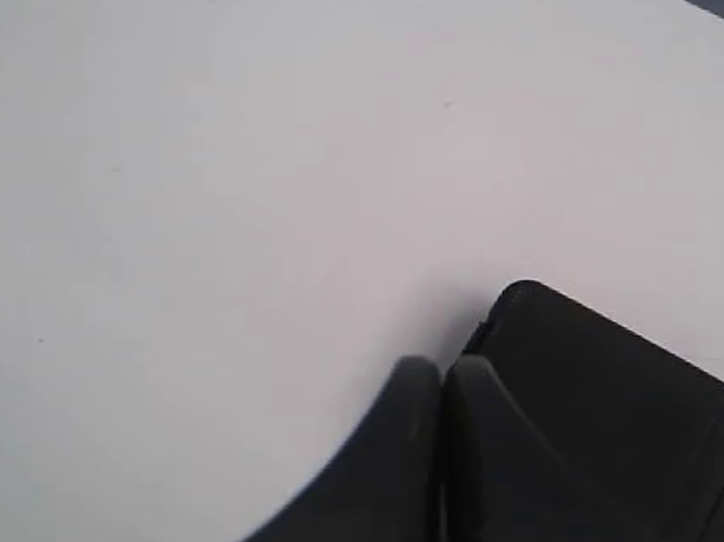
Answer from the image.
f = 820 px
Q1. Would you say point (349, 210) or point (402, 527) is farther from the camera?
1. point (349, 210)
2. point (402, 527)
A1. 1

Q2. Report the depth value at point (332, 22).
1. 306 mm
2. 198 mm
3. 726 mm
4. 471 mm
A2. 4

Q3. Estimate the camera's range to point (55, 80).
1. 1503 mm
2. 481 mm
3. 850 mm
A3. 2

Q4. how far away is point (648, 50) from the camera in this shot
1. 218 mm
2. 108 mm
3. 438 mm
4. 879 mm
A4. 3

Q5. Tell me the distance between the camera and point (257, 159).
1. 445 mm
2. 2048 mm
3. 740 mm
4. 1231 mm
A5. 1

Q6. How much distance separates the camera from point (184, 45)?
1. 883 mm
2. 259 mm
3. 478 mm
A6. 3

Q7. Report the point-to-point distance between point (184, 45) and point (402, 527).
1. 445 mm
2. 161 mm
3. 268 mm
4. 740 mm
A7. 1

Q8. Distance of point (349, 210) relative to point (648, 50)?
1. 368 mm
2. 94 mm
3. 187 mm
A8. 3

